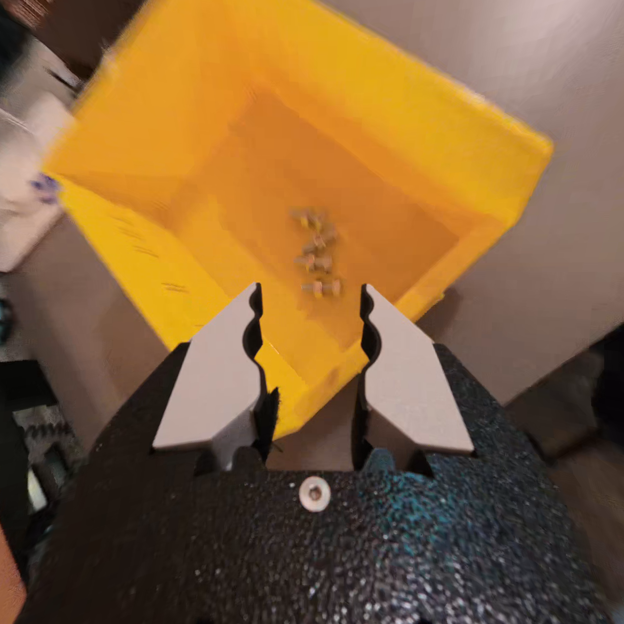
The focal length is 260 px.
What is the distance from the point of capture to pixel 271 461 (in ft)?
0.828

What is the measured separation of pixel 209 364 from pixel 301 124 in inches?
10.98

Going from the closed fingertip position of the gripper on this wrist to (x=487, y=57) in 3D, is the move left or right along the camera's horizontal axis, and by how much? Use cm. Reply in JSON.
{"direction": "right", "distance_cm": 15.1}

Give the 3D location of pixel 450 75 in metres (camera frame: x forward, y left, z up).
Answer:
(0.233, -0.123, 0.210)

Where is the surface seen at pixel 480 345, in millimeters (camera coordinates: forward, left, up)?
(212, -136, -27)

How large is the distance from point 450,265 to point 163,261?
0.235 meters

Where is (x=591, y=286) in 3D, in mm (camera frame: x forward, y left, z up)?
(195, -208, 19)

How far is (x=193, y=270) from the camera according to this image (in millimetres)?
264

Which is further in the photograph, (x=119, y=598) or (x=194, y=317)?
(x=194, y=317)

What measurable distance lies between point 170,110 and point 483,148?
25.8 centimetres

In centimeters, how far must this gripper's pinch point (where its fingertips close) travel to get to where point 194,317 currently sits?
10.9

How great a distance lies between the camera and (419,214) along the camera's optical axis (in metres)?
0.228

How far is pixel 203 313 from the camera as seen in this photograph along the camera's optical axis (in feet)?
0.717

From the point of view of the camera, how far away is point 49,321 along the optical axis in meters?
0.343

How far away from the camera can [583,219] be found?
0.653ft

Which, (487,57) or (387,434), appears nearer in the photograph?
(387,434)

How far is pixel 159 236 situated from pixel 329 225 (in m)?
0.174

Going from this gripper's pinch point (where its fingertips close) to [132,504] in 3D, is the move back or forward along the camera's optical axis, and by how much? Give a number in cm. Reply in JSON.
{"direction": "back", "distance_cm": 10.1}

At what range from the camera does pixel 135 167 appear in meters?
0.252

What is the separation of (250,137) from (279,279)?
16.1 cm

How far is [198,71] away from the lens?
231 mm

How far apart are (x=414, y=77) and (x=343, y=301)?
15.6cm

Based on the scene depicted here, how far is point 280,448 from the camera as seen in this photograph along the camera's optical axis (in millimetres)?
251

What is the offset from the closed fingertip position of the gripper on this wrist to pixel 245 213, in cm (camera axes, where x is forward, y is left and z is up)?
(12.4, 7.0, 8.9)

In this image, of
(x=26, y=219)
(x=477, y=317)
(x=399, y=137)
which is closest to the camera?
(x=399, y=137)

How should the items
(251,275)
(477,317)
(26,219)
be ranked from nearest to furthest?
1. (477,317)
2. (251,275)
3. (26,219)
